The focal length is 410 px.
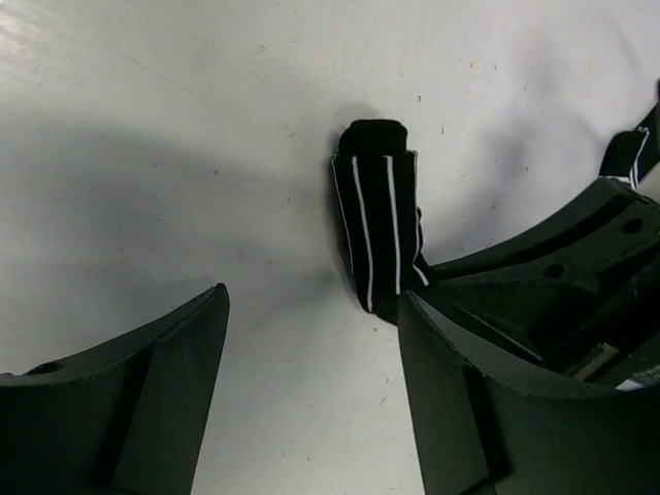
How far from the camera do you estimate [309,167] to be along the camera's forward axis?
176mm

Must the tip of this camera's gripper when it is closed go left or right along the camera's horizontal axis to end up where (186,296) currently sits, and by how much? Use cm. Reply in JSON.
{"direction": "left", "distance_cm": 5.0}

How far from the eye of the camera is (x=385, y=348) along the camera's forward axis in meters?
0.242

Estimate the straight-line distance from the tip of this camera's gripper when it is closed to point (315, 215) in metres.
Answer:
0.049

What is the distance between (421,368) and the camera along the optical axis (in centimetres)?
11.2

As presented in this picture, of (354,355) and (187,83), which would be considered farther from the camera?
(354,355)

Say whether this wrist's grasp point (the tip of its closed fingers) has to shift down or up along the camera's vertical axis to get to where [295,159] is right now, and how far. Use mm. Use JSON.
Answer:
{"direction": "up", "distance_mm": 56}

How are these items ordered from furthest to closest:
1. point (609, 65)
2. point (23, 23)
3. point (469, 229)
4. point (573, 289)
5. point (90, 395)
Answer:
point (609, 65) → point (469, 229) → point (573, 289) → point (23, 23) → point (90, 395)

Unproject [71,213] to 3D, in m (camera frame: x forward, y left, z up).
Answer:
(0.128, 0.082, 0.012)

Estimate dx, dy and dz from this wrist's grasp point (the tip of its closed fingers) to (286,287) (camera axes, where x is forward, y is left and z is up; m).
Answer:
(0.037, 0.014, 0.001)

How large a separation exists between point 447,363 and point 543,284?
4.37 inches

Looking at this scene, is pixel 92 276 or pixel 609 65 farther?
pixel 609 65

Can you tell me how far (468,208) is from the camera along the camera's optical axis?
0.253 m

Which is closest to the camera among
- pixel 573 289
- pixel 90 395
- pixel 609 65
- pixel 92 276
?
pixel 90 395

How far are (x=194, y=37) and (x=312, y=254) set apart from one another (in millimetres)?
100

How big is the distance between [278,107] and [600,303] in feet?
0.516

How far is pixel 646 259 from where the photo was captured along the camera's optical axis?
0.516 feet

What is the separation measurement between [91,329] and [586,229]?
0.205 meters

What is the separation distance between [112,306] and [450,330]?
0.115m

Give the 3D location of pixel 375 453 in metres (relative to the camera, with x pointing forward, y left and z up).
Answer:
(0.268, -0.032, -0.136)

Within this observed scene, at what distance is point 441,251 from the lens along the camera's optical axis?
248 millimetres

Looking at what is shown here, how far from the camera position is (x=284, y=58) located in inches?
6.10

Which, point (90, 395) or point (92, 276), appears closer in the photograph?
point (90, 395)

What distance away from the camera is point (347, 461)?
25.1cm

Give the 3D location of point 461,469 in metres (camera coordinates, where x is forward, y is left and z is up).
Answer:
(0.078, -0.026, -0.043)

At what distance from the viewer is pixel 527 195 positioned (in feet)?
0.954

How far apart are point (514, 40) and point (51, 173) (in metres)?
0.244
